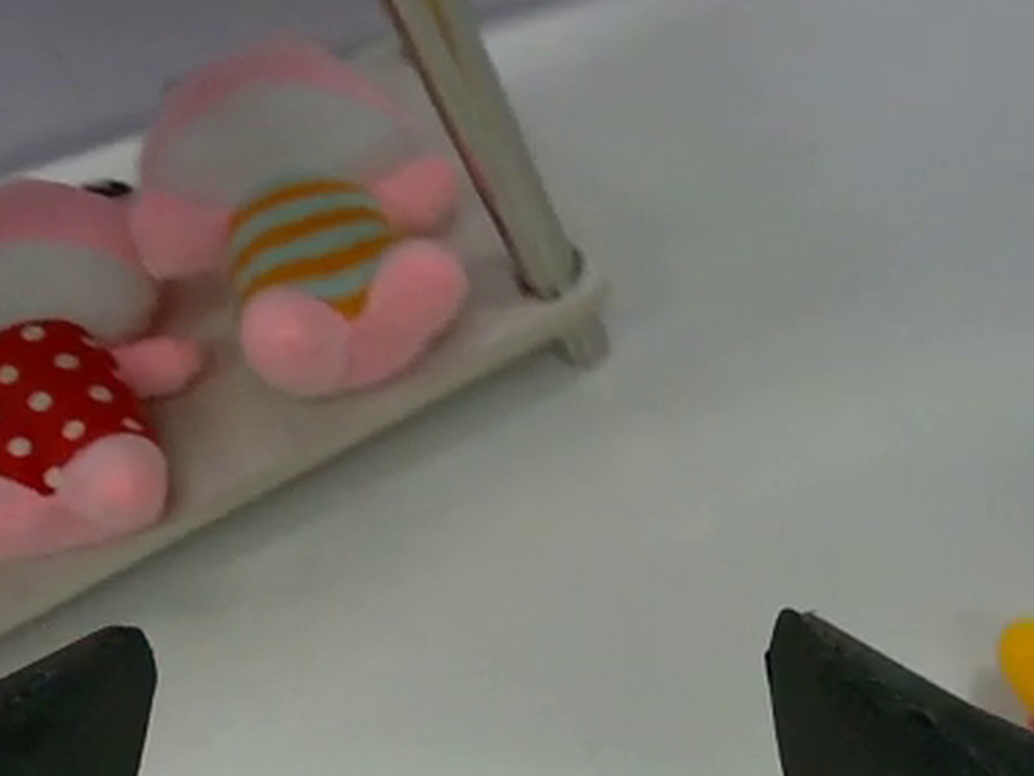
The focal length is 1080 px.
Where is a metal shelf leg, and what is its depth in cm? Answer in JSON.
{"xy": [425, 23], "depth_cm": 32.0}
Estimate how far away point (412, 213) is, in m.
0.451
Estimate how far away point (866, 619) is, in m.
0.432
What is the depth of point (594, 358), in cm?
50.9
